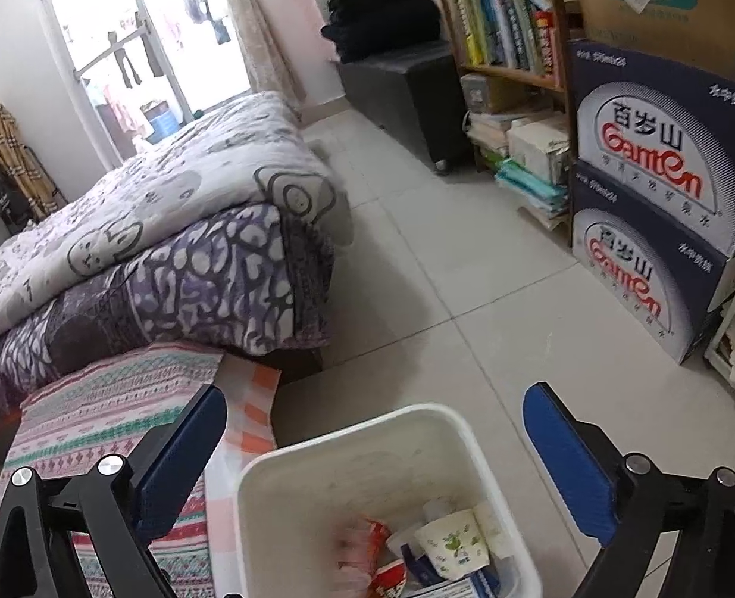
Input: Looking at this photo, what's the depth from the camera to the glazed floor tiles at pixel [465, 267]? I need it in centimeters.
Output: 81.0 centimeters
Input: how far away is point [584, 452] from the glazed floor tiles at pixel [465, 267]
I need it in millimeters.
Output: 766 millimeters
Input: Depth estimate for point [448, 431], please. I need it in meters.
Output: 0.307 meters
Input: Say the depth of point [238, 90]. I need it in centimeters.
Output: 210.5 centimeters
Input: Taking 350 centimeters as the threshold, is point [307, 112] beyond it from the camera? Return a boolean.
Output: False
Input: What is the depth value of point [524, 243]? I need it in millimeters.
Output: 806 millimeters
